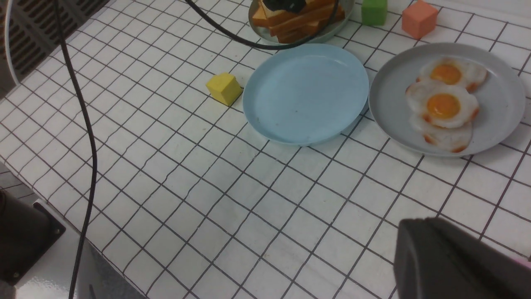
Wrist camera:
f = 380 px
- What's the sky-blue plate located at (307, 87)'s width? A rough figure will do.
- ~185 mm.
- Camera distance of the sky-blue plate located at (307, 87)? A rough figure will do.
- ~570 mm.
